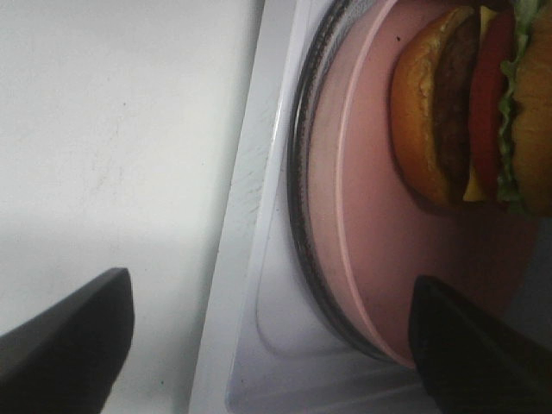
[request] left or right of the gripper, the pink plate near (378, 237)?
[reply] right
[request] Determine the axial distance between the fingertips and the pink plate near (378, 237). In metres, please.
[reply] 0.096 metres
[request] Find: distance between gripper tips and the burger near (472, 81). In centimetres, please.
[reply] 13.1 centimetres
